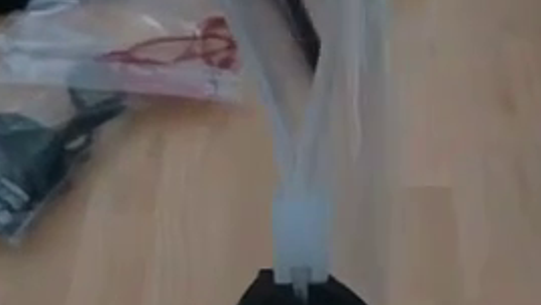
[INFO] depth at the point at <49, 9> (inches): 18
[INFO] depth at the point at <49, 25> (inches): 18
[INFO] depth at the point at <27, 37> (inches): 18
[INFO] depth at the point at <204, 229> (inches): 15
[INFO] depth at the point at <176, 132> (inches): 16
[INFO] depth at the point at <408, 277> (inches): 14
